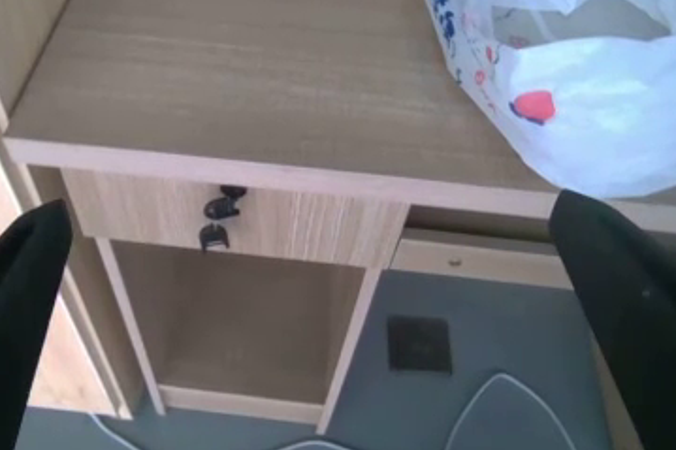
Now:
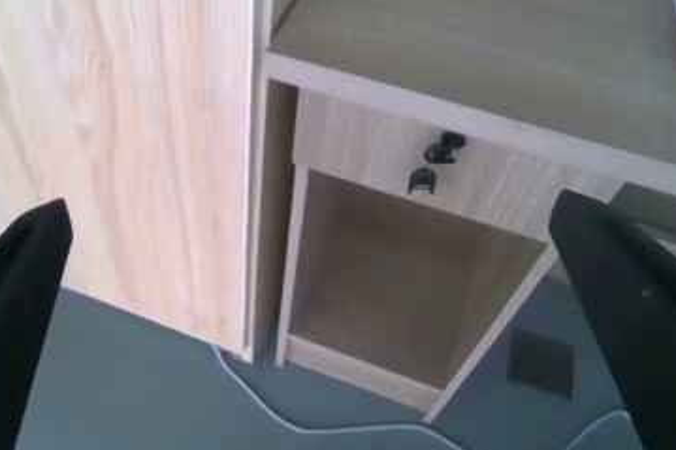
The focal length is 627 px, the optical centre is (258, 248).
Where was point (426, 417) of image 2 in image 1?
[318, 429]
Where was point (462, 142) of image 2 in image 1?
[242, 192]
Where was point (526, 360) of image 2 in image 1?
[403, 345]
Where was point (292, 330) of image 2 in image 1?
[161, 381]
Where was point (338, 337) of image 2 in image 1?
[209, 375]
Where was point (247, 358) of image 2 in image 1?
[126, 416]
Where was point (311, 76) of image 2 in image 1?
[61, 155]
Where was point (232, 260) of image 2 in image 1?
[64, 337]
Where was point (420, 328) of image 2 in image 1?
[291, 345]
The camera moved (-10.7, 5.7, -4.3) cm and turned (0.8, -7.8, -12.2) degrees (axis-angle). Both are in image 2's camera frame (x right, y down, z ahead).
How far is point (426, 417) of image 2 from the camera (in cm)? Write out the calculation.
In image 1: (318, 429)
Lens distortion: small
With the camera's turn undone = (318, 429) rotated by (-0.8, 7.8, 12.2) degrees = (364, 460)
Disparity in x = 364 - 426 = -62 px
Pixels from centre = 364 - 258 = 106 px
Depth = (focal length * move right - pixels from centre * move ahead) / disparity = (627 * (-10.7) - 106 * (-4.3)) / (-62) = (-6708.9 - (-455.8)) / (-62) = -6253.1 / (-62) = 100.9 cm
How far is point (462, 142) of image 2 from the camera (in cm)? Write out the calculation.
In image 1: (242, 192)
Lens distortion: small
With the camera's turn undone = (242, 192) rotated by (-0.8, 7.8, 12.2) degrees = (338, 207)
Disparity in x = 338 - 462 = -124 px
Pixels from centre = 338 - 258 = 80 px
Depth = (focal length * move right - pixels from centre * move ahead) / disparity = (627 * (-10.7) - 80 * (-4.3)) / (-124) = (-6708.9 - (-344)) / (-124) = -6364.9 / (-124) = 51.3 cm
